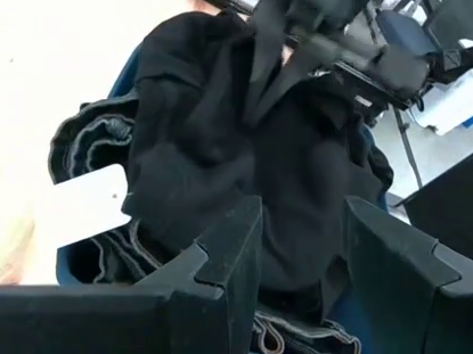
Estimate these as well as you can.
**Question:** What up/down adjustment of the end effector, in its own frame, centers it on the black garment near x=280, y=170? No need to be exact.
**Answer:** 5 centimeters down.

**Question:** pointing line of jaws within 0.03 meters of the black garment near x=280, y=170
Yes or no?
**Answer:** No

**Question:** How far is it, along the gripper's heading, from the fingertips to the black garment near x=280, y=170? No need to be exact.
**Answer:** About 15 centimeters.

